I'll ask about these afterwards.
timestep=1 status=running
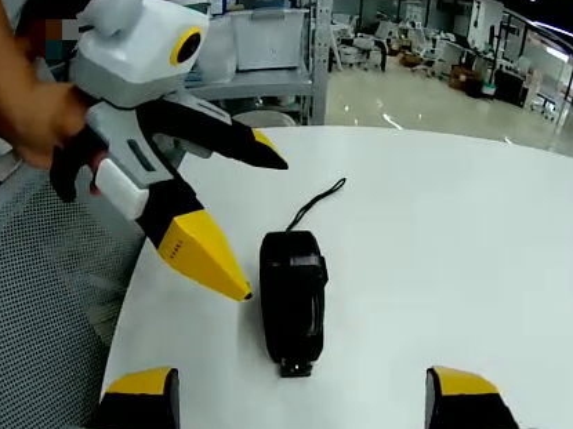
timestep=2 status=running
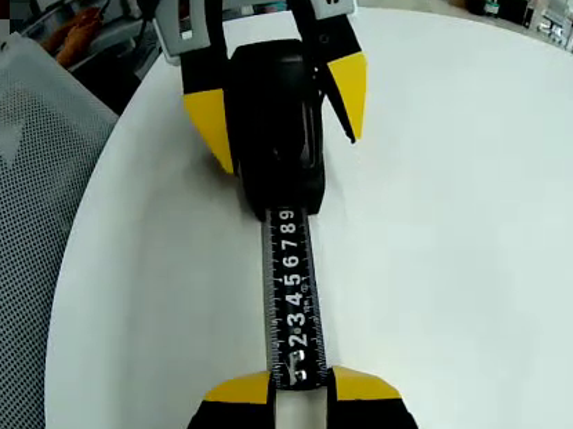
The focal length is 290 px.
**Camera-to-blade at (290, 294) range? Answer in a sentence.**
The blade at (290, 294) lies at roughly 0.13 m from the camera.

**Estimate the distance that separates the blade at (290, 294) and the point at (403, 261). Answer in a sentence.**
Measured point to point, the blade at (290, 294) and the point at (403, 261) are 0.06 m apart.

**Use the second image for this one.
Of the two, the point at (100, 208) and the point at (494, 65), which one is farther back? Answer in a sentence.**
Between the point at (100, 208) and the point at (494, 65), the one lying at greater depth is the point at (494, 65).

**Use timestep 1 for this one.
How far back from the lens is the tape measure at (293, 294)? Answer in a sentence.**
The estimated depth of the tape measure at (293, 294) from the camera is 0.19 m.

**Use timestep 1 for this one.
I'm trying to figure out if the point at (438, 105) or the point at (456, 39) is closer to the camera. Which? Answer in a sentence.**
Between the point at (438, 105) and the point at (456, 39), the one more in the foreground is the point at (438, 105).

